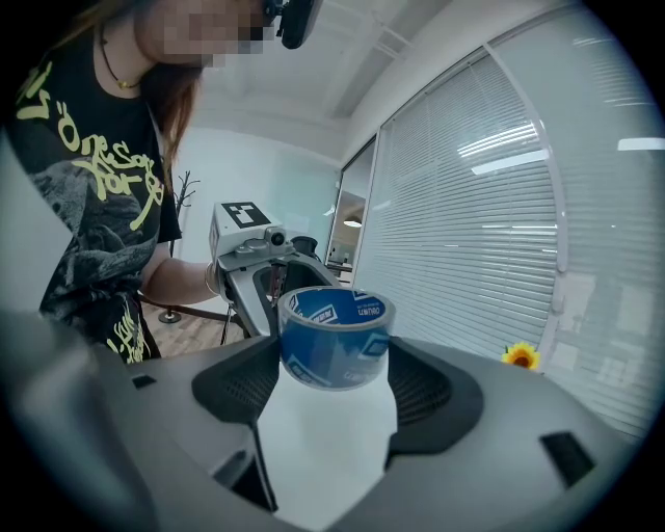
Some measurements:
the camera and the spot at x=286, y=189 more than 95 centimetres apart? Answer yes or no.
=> Yes.
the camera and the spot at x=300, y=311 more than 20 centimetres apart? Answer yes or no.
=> No.
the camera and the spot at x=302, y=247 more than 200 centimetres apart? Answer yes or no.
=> No.
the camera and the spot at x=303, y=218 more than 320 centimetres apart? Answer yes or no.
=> No.
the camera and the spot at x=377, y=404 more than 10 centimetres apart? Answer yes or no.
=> Yes.
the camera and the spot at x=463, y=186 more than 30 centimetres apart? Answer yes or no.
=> Yes.
